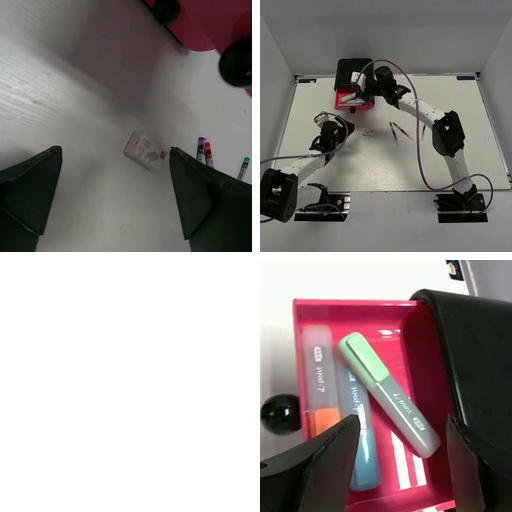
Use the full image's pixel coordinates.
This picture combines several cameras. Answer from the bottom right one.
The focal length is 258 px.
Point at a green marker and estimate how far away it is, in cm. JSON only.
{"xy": [390, 395], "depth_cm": 20.3}
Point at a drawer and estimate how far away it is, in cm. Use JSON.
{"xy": [419, 355], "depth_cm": 22.9}
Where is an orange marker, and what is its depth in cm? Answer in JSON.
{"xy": [320, 382], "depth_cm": 18.1}
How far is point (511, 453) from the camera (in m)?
0.195
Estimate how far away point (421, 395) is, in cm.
22.5
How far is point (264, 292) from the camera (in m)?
0.332
